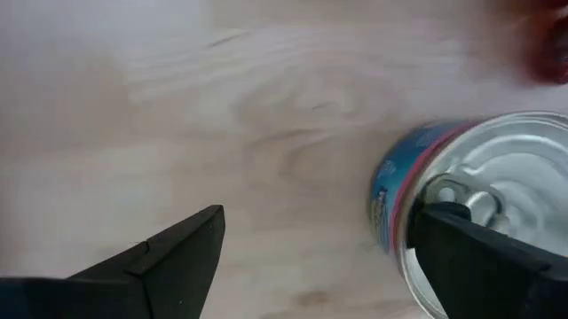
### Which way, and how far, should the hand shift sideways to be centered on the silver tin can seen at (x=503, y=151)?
0.068 m right

